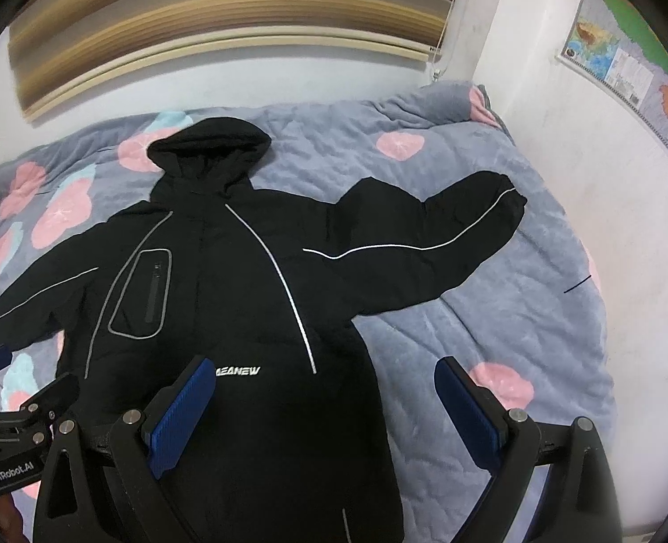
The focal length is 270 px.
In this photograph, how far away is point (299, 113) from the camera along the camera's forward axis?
68.2cm

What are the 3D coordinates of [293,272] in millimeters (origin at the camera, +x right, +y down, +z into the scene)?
(-65, 2, 434)

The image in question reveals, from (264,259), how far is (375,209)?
0.203 metres

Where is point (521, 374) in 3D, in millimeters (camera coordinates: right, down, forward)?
(314, 168, 353)

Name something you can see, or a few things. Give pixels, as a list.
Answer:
- blind [218, 42]
- map [618, 60]

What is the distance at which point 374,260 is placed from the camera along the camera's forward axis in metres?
0.430

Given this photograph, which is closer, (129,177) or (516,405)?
(516,405)

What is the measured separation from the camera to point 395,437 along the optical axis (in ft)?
1.092

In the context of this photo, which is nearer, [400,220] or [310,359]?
[310,359]

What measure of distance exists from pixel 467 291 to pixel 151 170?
777 mm

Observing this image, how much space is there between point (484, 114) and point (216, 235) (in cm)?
72.9

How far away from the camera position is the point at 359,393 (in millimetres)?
339

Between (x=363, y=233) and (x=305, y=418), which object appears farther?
(x=363, y=233)

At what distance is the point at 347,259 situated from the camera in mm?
439

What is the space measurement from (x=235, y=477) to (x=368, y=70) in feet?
3.359

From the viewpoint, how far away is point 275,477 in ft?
0.867

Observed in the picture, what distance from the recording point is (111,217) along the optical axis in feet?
1.420

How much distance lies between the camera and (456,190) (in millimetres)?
501
